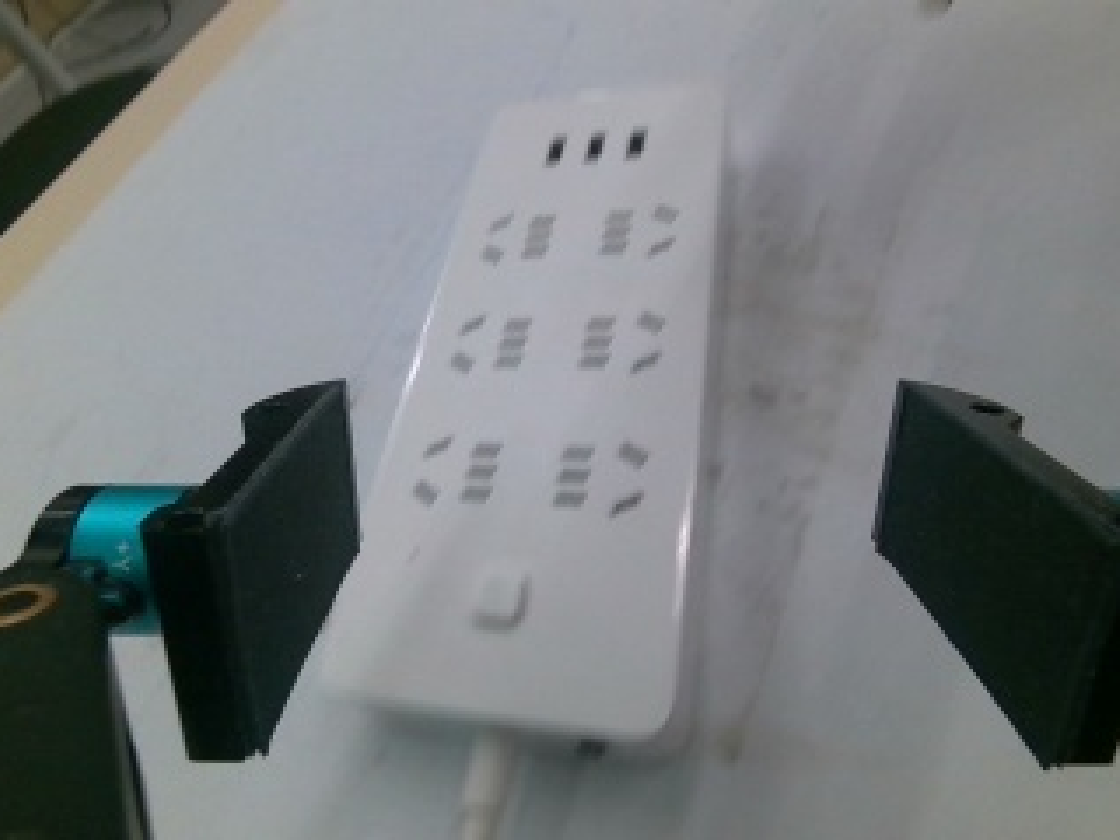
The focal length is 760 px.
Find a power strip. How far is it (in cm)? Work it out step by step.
Position in the image: (561, 400)
Edge pixels: (403, 396), (703, 418)
Apparent size = sqrt((703 - 403)^2 + (418 - 396)^2) = 301 px
Physical size: about 8.6 cm
Depth = focal length * physical size / apparent size = 760 * 8.6 / 301 = 21.7 cm
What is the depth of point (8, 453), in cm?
29.7
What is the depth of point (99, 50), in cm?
212.8
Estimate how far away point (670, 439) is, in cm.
19.2
